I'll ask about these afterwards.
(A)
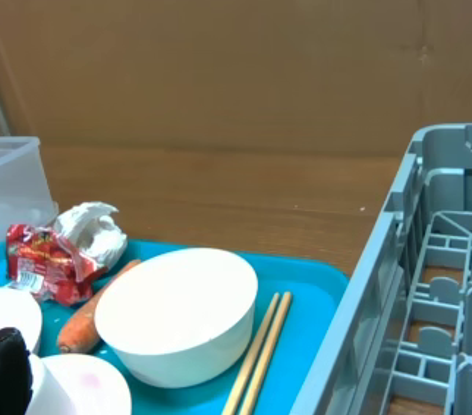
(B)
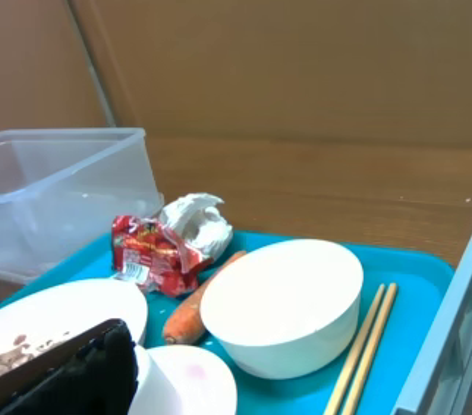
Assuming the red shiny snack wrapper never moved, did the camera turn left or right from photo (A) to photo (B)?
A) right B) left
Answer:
B)
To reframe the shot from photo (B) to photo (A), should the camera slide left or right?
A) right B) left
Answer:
A)
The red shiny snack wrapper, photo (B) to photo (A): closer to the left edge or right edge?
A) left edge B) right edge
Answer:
A)
